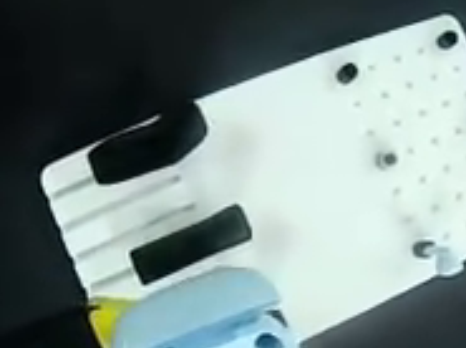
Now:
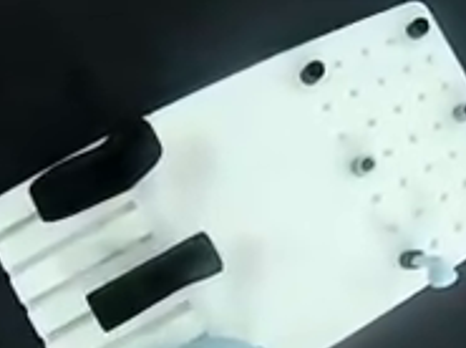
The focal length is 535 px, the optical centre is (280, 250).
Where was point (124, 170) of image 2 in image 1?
[172, 146]
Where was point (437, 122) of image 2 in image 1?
[458, 127]
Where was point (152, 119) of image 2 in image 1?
[201, 103]
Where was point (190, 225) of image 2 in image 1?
[227, 199]
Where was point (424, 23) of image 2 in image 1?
[453, 36]
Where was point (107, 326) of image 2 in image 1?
[145, 280]
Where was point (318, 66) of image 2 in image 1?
[353, 68]
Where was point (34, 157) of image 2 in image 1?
[92, 128]
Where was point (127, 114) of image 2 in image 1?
[179, 97]
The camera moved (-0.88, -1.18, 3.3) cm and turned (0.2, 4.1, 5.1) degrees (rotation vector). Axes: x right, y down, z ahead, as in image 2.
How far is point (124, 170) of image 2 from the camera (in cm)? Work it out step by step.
In image 1: (172, 146)
Lens distortion: too large to triangulate
Depth ≈ 24.3 cm
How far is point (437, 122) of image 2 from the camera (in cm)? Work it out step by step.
In image 1: (458, 127)
Lens distortion: too large to triangulate
Depth ≈ 31.1 cm
